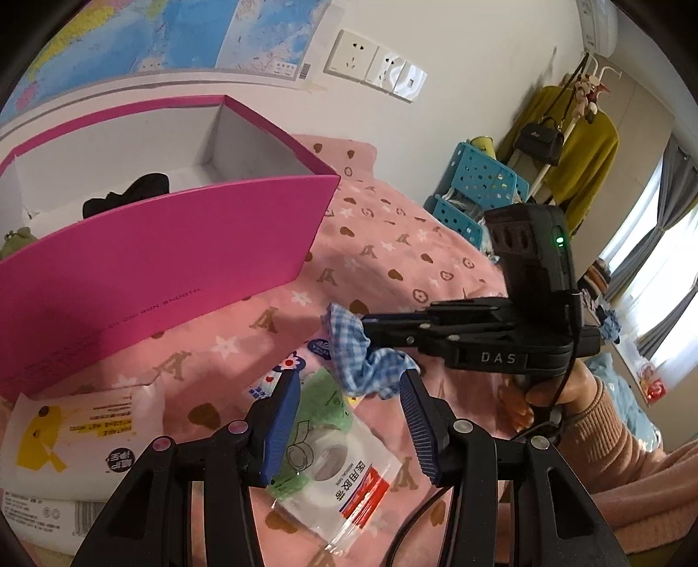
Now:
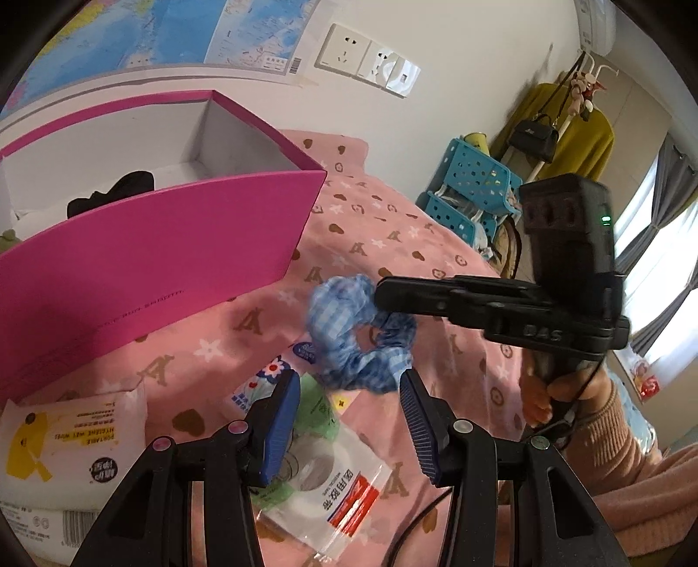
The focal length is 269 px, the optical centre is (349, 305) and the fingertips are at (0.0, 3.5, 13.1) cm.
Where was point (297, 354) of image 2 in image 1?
[311, 350]
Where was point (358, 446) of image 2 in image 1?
[370, 439]
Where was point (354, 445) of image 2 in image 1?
[366, 438]
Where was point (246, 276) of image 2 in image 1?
[260, 277]
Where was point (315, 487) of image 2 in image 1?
[328, 477]
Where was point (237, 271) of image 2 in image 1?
[253, 271]
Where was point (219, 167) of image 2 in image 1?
[232, 171]
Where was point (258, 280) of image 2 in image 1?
[273, 280]
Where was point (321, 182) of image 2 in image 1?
[335, 186]
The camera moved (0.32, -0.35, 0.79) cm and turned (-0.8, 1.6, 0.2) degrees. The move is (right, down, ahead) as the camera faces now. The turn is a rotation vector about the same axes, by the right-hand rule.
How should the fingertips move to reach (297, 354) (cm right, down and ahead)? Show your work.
Same point in image 1: (311, 350)
Lens distortion: small
Corrected for the turn = (311, 350) rotated by (0.8, -1.6, -0.2) degrees = (304, 346)
Parallax in y = 346 - 354 = -8 px, too small to triangulate
Estimated depth ≈ 15.7 cm
Right of the camera = (x - centre x) * depth / focal length = (297 - 349) * 15.7 / 269 = -3.0 cm
Down from the camera = (y - centre y) * depth / focal length = (354 - 305) * 15.7 / 269 = 2.9 cm
From the fingertips = (right, down, depth) - fingertips = (-3.0, 2.9, 15.7) - (0.0, 3.5, 13.1) = (-3.0, -0.6, 2.6) cm
Between the fingers? no
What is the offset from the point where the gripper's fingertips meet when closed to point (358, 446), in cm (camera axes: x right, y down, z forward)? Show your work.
Same point in image 1: (370, 439)
Lens distortion: too large to triangulate
Estimated depth ≈ 13.9 cm
Right of the camera ≈ 0.5 cm
Down from the camera ≈ 8.1 cm
From the fingertips = (right, down, depth) - fingertips = (0.5, 8.1, 13.9) - (0.0, 3.5, 13.1) = (0.5, 4.6, 0.8) cm
Between the fingers? no
